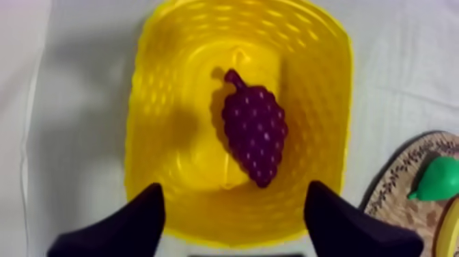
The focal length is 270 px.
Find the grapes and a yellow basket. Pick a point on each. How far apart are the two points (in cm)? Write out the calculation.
Grapes: at (254, 135), depth ≈ 26.6 cm
Yellow basket: at (158, 102), depth ≈ 26.6 cm
Gap in the image plane ≈ 10.4 cm
Depth gap = 26.6 - 26.6 = 0.0 cm
Total distance = √(gap in the image plane² + depth gap²) = √(10.4² + 0.0²) = 10.4 cm
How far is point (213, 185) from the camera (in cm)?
32.3
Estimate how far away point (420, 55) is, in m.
0.335
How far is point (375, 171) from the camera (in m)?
0.338
